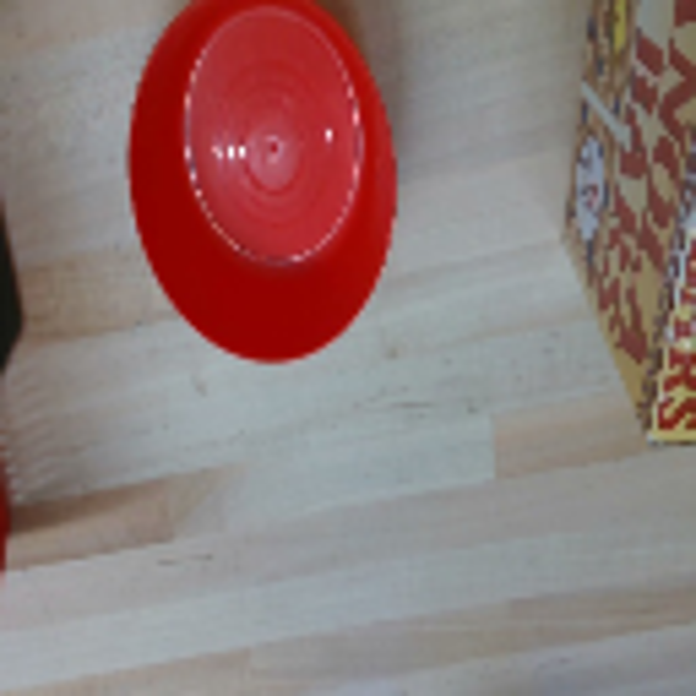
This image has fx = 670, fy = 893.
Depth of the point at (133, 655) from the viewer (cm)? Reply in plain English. Roughly 46.6cm from the viewpoint.
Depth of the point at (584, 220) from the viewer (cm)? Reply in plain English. Roughly 33.4cm from the viewpoint.
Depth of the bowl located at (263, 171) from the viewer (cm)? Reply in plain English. Roughly 35.4cm from the viewpoint.
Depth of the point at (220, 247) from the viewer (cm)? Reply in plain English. Roughly 36.3cm from the viewpoint.
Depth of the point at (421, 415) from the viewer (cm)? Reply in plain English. Roughly 40.3cm from the viewpoint.
